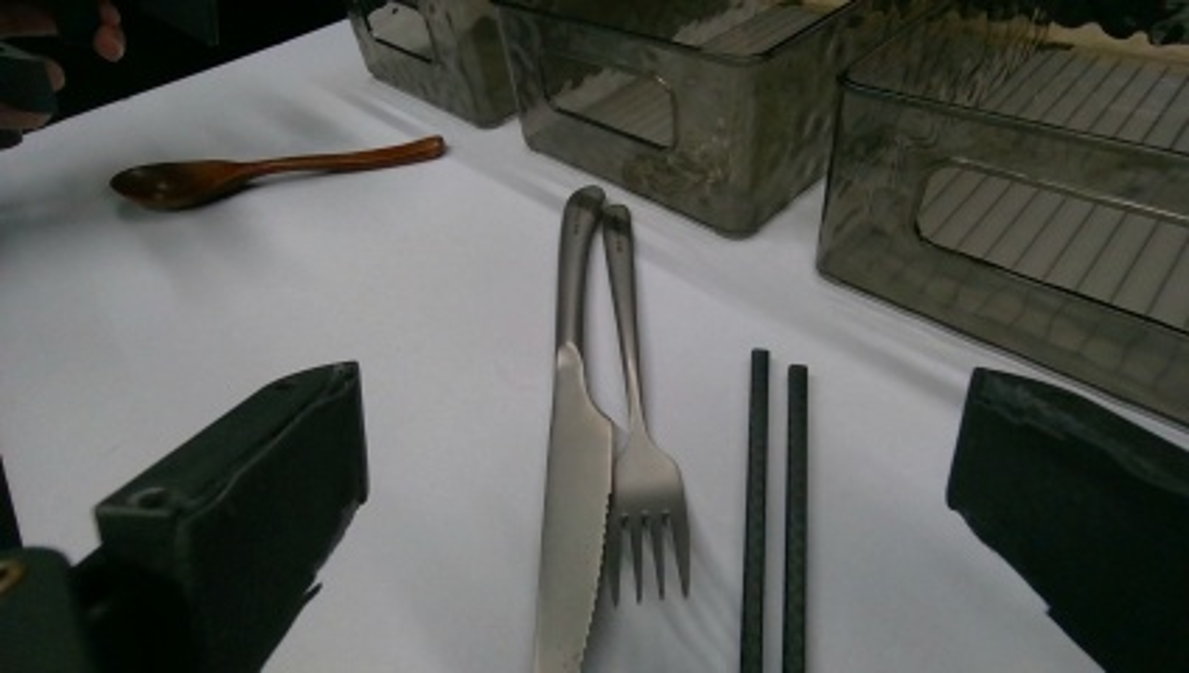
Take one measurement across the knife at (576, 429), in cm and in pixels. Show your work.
Actual span ~ 2.0 cm
Endpoints: (551, 428), (612, 432)
Span in pixels = sqrt((612 - 551)**2 + (432 - 428)**2) = 61 px
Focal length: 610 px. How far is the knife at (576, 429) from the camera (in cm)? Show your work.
Depth = focal length * actual span / span in pixels = 610 * 2.0 / 61 = 20.0 cm
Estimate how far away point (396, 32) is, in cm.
37.7
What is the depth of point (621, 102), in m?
0.292
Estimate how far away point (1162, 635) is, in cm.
6.3
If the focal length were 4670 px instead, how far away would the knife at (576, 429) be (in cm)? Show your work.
Depth = focal length * actual span / span in pixels = 4670 * 2.0 / 61 = 153.1 cm
